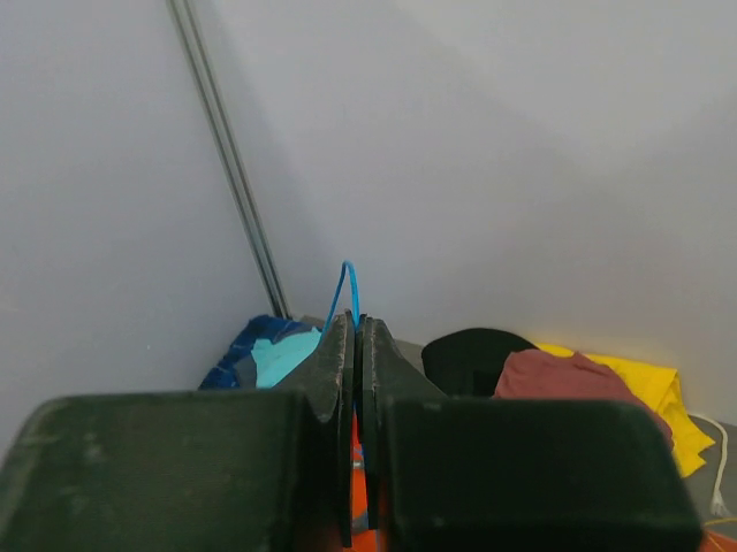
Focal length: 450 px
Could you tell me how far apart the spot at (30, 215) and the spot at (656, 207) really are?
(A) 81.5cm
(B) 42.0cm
A
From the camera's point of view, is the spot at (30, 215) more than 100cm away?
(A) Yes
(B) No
B
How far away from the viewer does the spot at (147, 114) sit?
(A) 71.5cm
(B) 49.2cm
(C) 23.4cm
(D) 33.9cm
A
